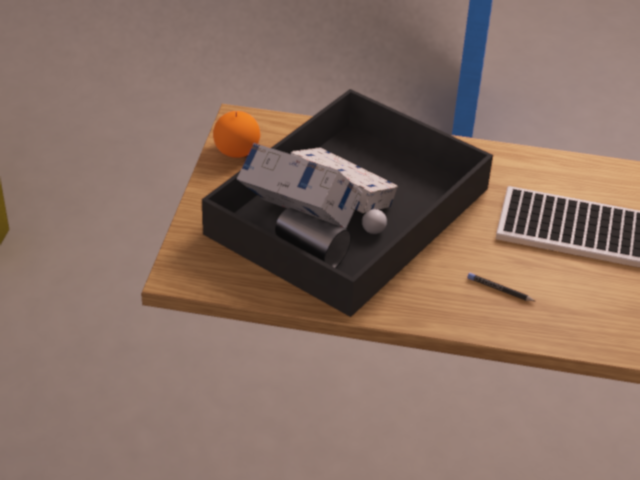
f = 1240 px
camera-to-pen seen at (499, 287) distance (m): 1.94
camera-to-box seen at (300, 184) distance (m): 1.91
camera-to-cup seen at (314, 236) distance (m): 1.93
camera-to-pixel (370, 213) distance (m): 2.01
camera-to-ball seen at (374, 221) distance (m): 2.00
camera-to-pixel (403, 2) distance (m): 4.11
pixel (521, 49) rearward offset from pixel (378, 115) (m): 1.73
